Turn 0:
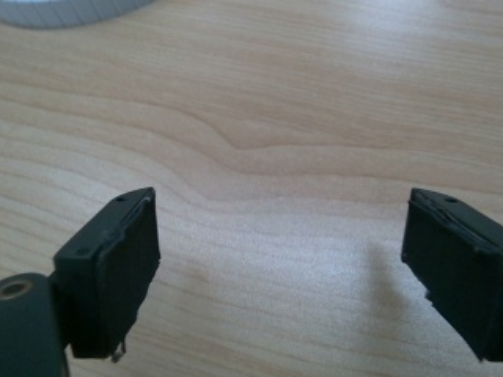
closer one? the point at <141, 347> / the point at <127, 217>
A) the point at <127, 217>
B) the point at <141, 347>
A) the point at <127, 217>
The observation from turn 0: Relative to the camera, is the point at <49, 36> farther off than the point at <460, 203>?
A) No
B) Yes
B) Yes
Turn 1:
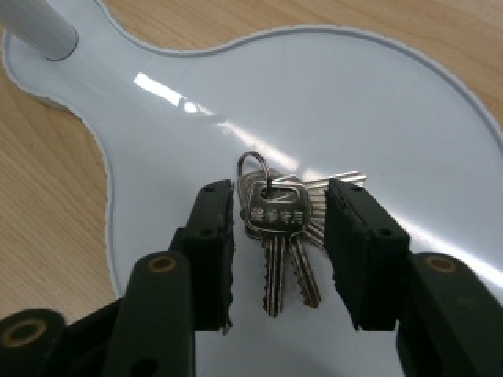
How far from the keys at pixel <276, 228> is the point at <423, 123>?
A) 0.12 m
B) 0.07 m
B) 0.07 m
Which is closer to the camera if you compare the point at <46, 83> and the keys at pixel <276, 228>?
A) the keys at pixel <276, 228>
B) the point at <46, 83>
A) the keys at pixel <276, 228>
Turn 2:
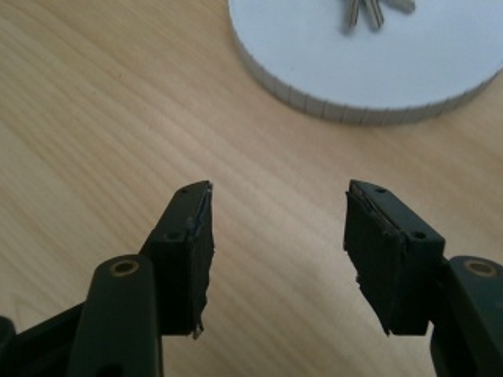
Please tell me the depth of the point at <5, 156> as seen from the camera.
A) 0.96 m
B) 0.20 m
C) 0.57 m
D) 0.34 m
B) 0.20 m
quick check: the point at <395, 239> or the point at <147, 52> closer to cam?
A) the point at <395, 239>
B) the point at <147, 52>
A) the point at <395, 239>
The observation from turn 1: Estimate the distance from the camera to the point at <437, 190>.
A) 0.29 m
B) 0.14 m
B) 0.14 m
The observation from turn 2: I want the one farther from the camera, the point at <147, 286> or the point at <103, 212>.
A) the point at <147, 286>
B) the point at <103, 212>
B) the point at <103, 212>
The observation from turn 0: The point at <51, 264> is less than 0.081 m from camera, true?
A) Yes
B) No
B) No
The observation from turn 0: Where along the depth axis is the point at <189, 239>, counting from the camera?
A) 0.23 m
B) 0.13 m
B) 0.13 m
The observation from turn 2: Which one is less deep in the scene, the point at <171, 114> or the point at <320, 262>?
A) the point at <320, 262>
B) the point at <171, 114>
A) the point at <320, 262>
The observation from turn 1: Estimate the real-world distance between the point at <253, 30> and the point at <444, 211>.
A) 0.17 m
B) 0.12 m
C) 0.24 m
B) 0.12 m
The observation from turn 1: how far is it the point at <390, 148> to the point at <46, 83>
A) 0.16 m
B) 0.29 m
A) 0.16 m
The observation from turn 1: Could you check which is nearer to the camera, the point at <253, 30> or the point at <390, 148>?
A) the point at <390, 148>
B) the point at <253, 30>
A) the point at <390, 148>
